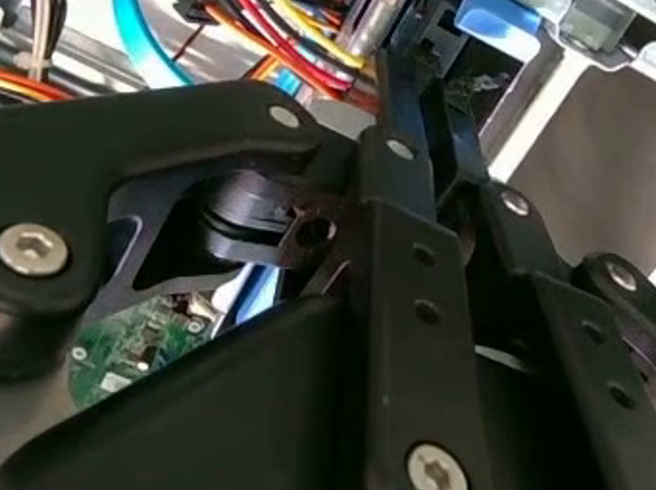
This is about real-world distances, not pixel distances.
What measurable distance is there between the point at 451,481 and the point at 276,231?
0.054 meters

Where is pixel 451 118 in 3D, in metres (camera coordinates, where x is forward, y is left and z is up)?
(0.143, -0.024, 0.024)

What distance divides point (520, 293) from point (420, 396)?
0.118 feet

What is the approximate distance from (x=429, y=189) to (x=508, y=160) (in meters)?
0.053

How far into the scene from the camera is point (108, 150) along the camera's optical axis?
8.8 cm

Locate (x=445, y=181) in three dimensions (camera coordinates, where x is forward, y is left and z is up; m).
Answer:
(0.133, -0.021, 0.011)

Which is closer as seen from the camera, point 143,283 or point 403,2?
point 143,283

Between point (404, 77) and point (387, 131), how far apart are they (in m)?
0.029

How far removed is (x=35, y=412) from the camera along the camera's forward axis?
0.071 metres

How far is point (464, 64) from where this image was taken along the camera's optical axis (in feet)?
0.514

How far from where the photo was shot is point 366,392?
0.240 ft

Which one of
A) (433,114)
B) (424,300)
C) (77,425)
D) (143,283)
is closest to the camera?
(77,425)

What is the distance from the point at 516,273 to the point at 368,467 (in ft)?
0.161

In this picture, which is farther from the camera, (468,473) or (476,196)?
(476,196)

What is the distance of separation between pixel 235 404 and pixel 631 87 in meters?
0.209

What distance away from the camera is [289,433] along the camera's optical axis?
7.2cm

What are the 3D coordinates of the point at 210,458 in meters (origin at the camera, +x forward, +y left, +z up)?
(0.067, 0.010, -0.018)

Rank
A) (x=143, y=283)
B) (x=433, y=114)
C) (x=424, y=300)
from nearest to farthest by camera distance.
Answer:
(x=424, y=300) < (x=143, y=283) < (x=433, y=114)

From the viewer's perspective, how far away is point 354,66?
0.521 ft

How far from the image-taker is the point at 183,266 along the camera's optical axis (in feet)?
0.370

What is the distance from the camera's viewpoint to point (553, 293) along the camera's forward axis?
0.099 m

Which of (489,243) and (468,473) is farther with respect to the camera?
(489,243)

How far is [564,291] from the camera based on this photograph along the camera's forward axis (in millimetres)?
100
